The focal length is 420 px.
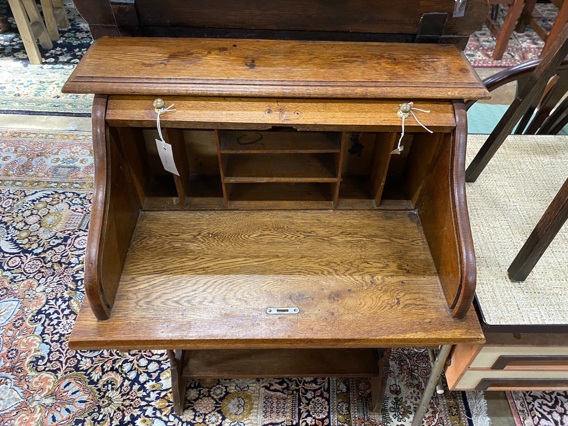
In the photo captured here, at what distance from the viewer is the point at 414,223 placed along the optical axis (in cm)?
132

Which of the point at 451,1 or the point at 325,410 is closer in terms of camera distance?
the point at 451,1

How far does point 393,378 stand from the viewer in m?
1.65

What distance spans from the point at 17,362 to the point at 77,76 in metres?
1.26

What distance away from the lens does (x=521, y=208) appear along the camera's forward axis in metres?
1.45

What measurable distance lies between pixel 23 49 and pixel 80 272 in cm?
256

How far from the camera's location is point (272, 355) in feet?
5.09

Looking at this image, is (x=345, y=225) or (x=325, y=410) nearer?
(x=345, y=225)

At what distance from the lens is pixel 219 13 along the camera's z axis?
1.17 m

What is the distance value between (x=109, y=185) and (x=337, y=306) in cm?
66

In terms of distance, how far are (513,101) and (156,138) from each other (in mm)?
1135

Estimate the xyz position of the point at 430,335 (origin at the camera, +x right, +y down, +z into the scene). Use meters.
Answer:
(0.37, 0.31, 1.05)

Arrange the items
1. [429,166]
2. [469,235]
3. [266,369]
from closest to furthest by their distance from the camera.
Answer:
[469,235] < [429,166] < [266,369]

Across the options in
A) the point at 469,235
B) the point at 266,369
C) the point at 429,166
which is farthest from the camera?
the point at 266,369

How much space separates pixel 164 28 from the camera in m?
1.20

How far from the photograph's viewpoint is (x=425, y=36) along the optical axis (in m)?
1.20

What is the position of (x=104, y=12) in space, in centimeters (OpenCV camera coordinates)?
(-49, -55, 115)

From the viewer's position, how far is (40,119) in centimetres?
279

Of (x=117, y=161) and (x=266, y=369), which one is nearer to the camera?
(x=117, y=161)

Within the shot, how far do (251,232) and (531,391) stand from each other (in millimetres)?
1276

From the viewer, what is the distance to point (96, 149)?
103 centimetres

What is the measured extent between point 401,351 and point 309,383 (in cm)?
41

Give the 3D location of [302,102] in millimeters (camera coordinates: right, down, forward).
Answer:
(45, -270, 1031)
